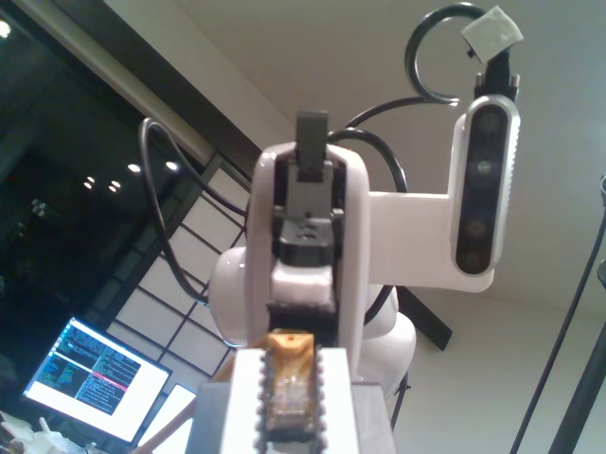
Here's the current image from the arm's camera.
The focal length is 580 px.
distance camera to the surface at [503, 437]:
2642 millimeters
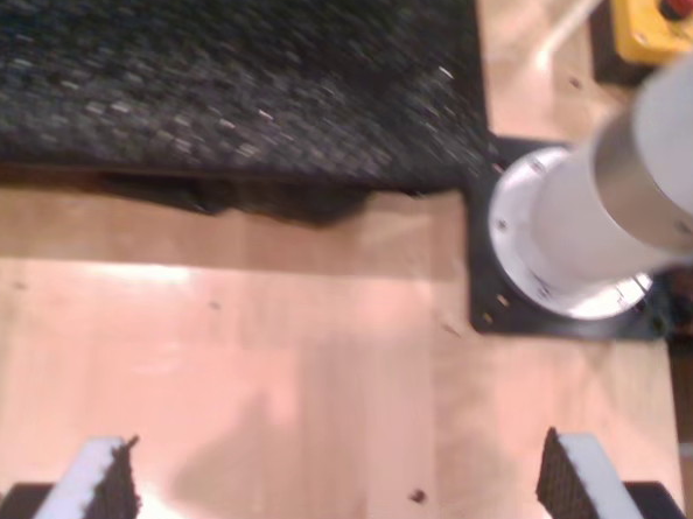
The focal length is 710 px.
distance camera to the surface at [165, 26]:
396 millimeters
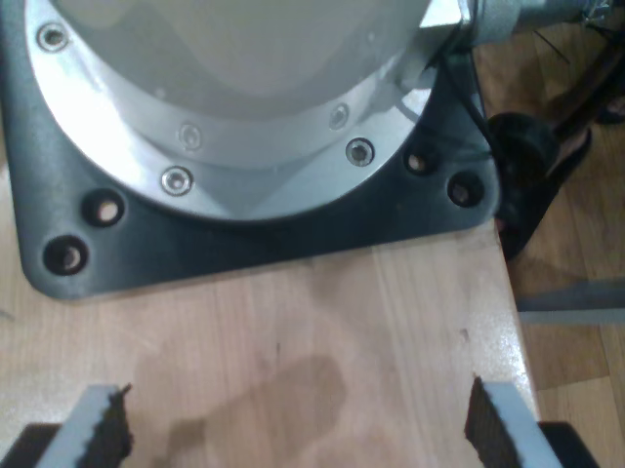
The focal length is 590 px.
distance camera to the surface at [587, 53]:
1062 millimeters
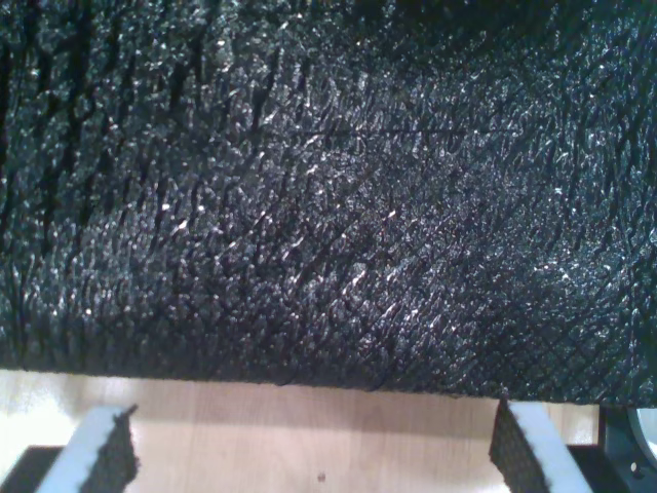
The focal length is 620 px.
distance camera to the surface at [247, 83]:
256 millimeters
